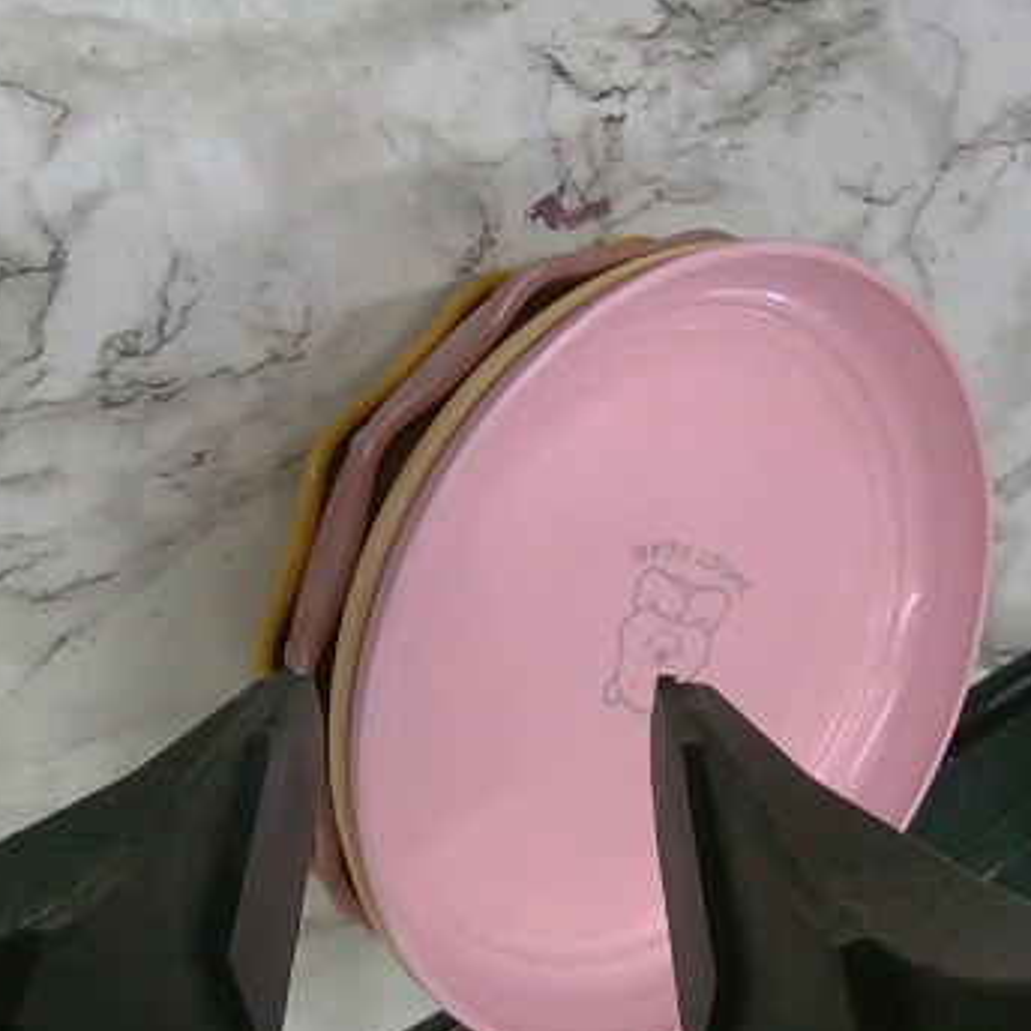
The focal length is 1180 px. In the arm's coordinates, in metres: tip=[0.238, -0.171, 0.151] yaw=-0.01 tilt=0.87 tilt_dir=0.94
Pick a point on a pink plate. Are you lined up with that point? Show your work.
Pink plate: at (723, 487)
Going straight down, the gripper lands at: (151, 542)
Offset right in the image ≈ 0.127 m
Offset up in the image ≈ 0.008 m
Image right, in the arm's axes = (cos(yaw), sin(yaw)) = (cos(-0.01), sin(-0.01)) = (1.000, -0.010)
Image up, in the arm's axes = (-sin(yaw), cos(yaw)) = (0.010, 1.000)
Move = offset right × image right + offset up × image up = 0.127 × (1.000, -0.010) + 0.008 × (0.010, 1.000) = (0.127, 0.007) m
Target = tip + move = (0.238, -0.171) + (0.127, 0.007) = (0.365, -0.164) m
Length of the move = √(0.127² + 0.007²) = 0.127 m
Lined up (within 0.02 m)? 0.127 ≥ 0.02, so no
